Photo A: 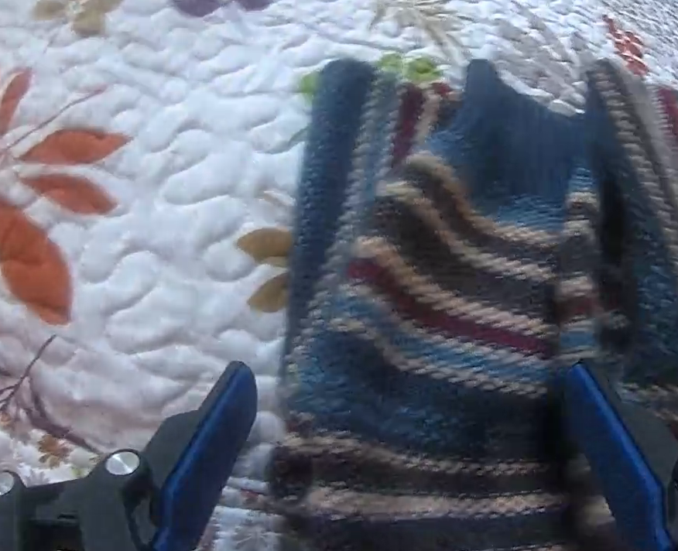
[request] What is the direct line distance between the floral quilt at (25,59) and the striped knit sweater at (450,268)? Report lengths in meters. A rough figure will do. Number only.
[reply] 0.24
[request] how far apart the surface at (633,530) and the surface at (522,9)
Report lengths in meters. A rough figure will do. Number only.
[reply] 0.41
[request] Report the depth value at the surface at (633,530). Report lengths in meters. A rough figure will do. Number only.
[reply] 0.07
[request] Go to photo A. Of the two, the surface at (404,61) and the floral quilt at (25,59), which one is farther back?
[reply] surface at (404,61)
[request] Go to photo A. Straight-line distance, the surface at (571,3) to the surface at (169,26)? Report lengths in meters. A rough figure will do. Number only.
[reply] 0.39
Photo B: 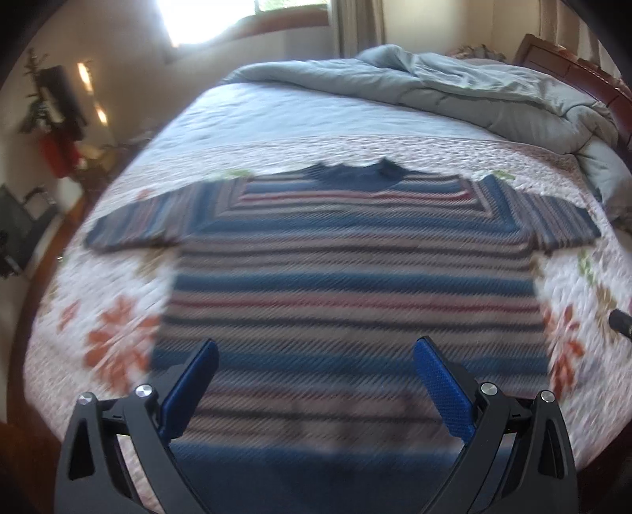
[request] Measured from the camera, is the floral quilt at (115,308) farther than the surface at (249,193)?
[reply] no
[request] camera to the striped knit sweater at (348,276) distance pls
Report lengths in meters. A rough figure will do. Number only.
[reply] 0.29
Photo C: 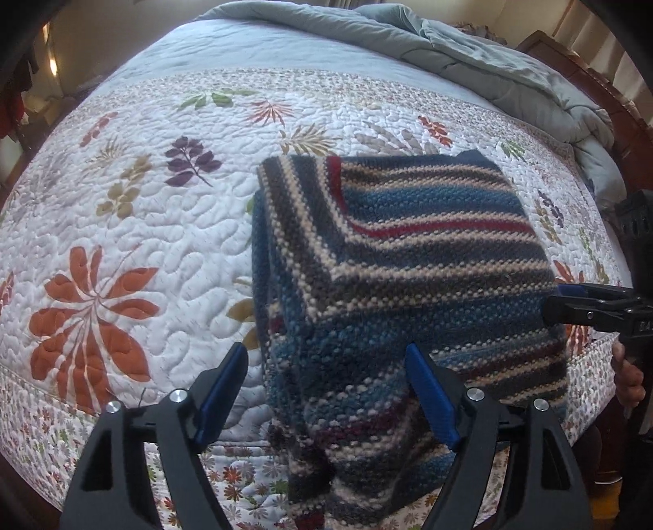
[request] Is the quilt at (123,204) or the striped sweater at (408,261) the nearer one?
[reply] striped sweater
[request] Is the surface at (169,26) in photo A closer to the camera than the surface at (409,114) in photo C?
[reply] yes
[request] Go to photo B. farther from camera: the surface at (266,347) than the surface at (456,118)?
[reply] no
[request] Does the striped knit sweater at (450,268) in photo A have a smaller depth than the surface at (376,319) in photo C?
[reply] no
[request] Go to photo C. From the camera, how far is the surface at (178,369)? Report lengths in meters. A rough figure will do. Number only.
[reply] 0.15
